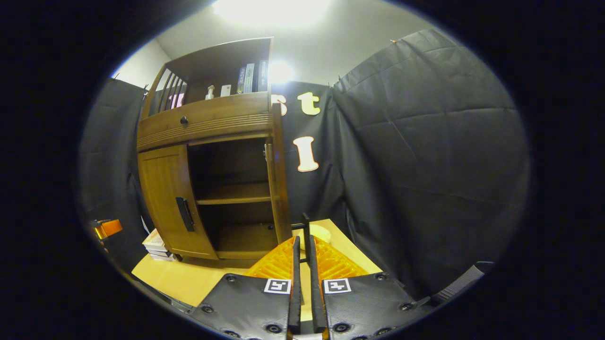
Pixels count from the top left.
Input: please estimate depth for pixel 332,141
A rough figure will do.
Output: I'd say 92 cm.
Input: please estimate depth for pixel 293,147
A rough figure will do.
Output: I'd say 78 cm.
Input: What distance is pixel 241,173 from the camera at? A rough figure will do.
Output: Roughly 68 cm.
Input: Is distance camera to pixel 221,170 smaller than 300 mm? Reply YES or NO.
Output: NO
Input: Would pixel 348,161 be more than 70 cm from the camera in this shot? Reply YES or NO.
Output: YES
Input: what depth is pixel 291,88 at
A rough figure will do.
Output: Around 79 cm.
